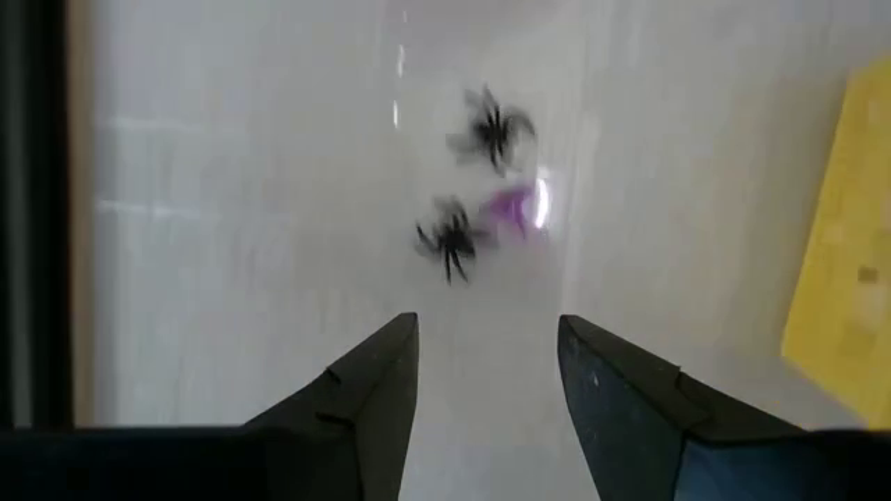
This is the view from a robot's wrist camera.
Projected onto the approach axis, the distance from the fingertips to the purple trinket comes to 3 in.
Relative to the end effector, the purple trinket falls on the right.
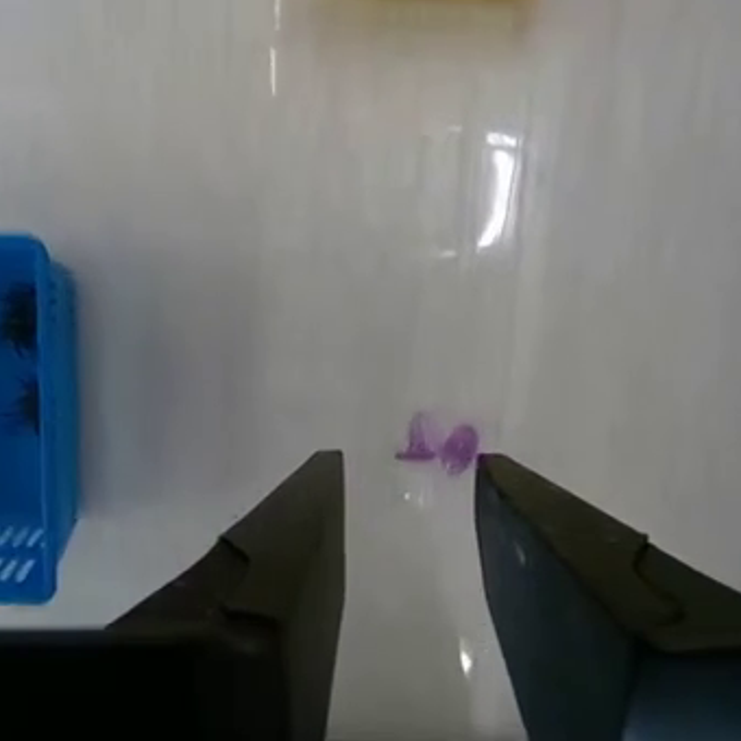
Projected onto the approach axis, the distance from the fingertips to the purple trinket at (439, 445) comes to 8 in.
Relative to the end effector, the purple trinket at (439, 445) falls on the right.
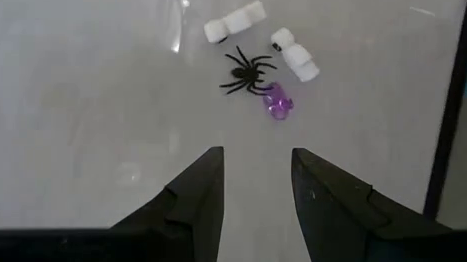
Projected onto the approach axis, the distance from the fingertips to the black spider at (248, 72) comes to 4 in.
